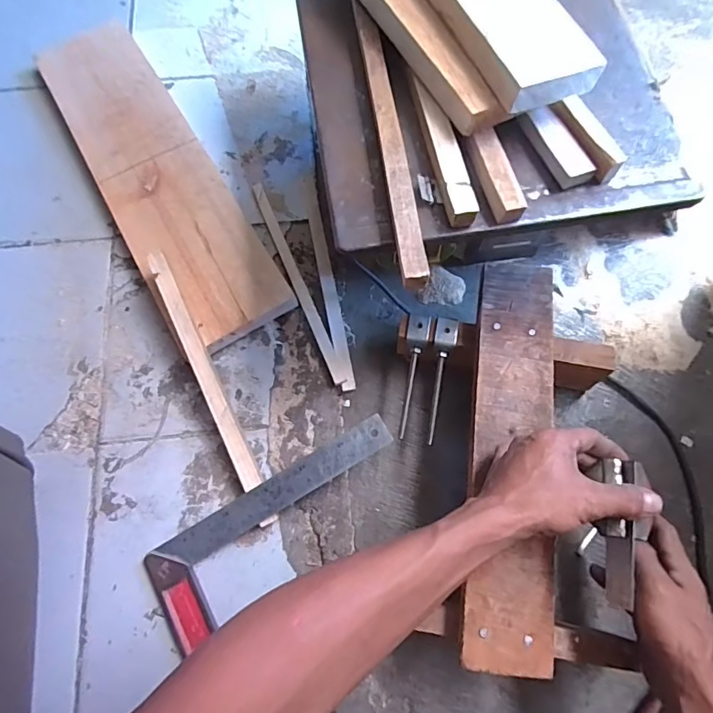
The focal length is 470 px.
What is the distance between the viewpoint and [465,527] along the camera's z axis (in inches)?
12.94

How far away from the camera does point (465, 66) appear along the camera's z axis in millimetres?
405

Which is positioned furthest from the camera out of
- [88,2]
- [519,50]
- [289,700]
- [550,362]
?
[88,2]

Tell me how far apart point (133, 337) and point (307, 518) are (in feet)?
1.081

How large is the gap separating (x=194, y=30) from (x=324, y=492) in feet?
2.626

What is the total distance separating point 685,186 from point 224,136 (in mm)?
626

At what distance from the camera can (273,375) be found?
24.07 inches

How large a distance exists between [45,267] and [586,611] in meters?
0.809

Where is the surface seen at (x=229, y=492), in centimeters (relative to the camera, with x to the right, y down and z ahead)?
(-15.0, 16.0, 55.7)

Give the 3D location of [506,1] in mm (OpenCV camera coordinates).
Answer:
(128, -304, 403)

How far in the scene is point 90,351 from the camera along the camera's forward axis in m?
0.614

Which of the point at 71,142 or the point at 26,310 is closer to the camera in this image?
the point at 26,310

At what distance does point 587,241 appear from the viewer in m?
0.676

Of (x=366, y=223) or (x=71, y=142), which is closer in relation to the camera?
(x=366, y=223)

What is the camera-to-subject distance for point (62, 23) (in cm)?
82.8

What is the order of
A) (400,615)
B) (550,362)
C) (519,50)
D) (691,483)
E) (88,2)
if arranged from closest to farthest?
(400,615)
(519,50)
(550,362)
(691,483)
(88,2)

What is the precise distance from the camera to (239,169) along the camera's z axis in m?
0.712

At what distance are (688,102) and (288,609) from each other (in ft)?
3.128

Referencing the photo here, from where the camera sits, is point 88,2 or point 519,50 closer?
point 519,50

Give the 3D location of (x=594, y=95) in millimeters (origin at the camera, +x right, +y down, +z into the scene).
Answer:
(232, -255, 458)

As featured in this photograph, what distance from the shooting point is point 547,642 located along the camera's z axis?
1.358ft

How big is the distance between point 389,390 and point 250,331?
0.655 ft

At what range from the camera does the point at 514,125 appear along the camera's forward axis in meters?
0.441
